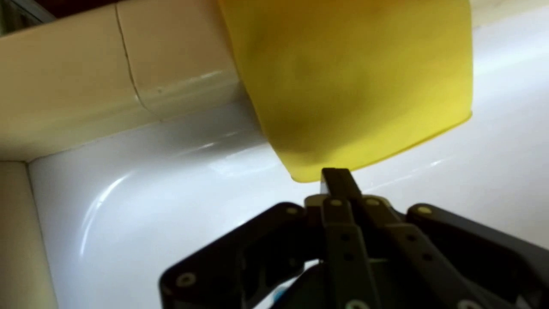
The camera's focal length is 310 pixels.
**Please report the distance between the lens and the spot at pixel x=485, y=200.**
I'd estimate 318 mm.

**What depth would a depth sensor at the camera report for the spot at pixel x=463, y=151?**
Depth: 318 mm.

**What's the distance from my viewpoint to the spot at pixel x=98, y=108?**
Roughly 145 mm from the viewpoint.

**Depth estimate for the glove @ x=360, y=81, please.**
It's 154 mm away.

**Depth of the spot at pixel x=343, y=201 minus depth of the spot at pixel x=339, y=293?**
By about 57 mm.

